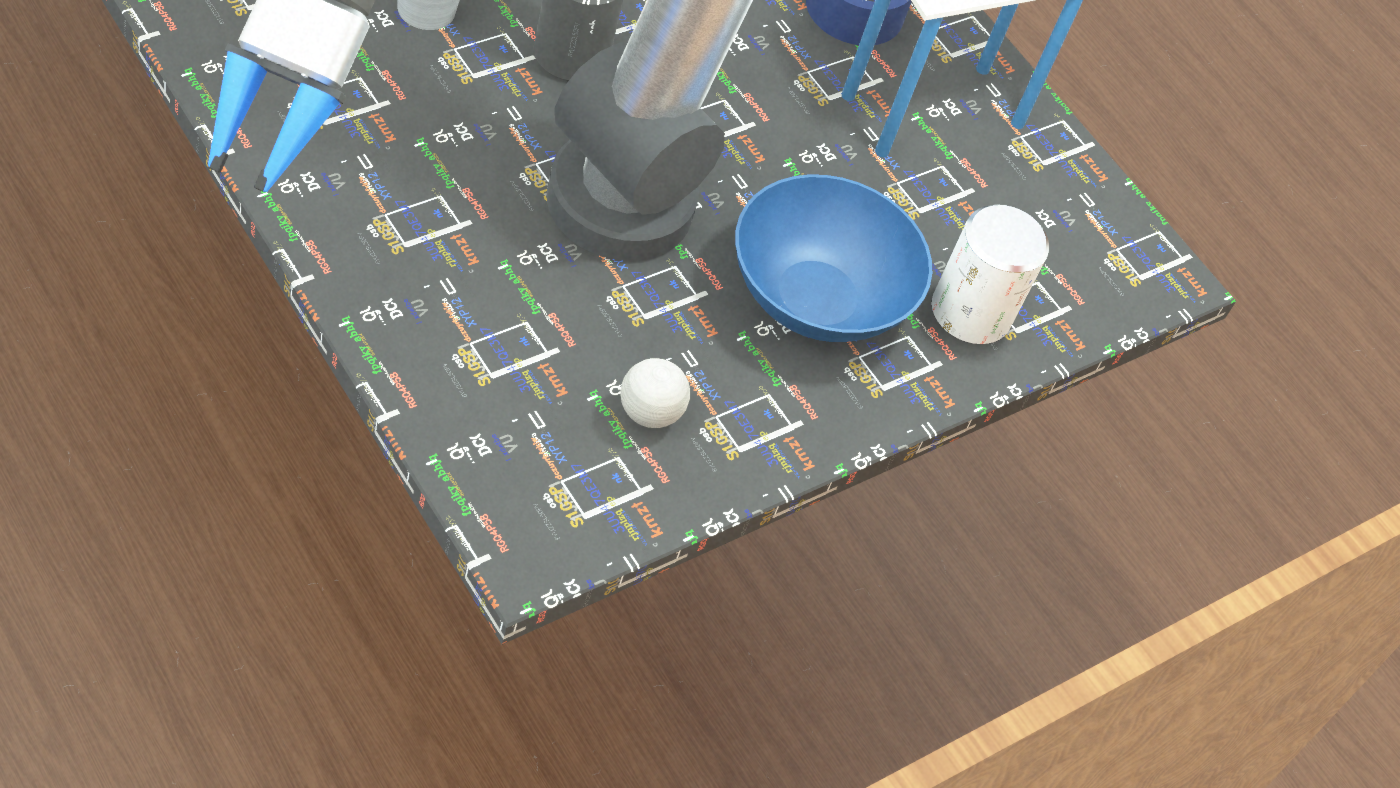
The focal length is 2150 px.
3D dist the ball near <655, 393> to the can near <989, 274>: 31 centimetres
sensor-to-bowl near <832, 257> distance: 191 centimetres
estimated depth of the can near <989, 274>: 181 centimetres
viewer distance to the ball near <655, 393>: 173 centimetres
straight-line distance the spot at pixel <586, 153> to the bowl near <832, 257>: 25 centimetres
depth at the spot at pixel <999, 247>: 181 centimetres
